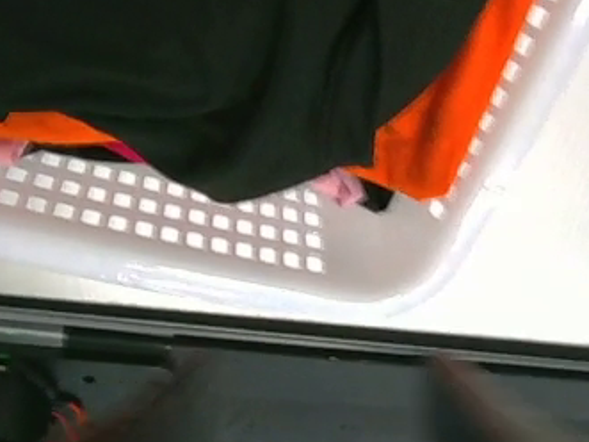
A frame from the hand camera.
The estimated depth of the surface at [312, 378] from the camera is 44.7 cm.
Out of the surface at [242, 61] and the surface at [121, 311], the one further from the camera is the surface at [121, 311].
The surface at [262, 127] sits 22.6 cm from the camera.
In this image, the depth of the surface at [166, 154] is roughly 23.4 cm.
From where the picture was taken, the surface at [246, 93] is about 21.8 cm away.
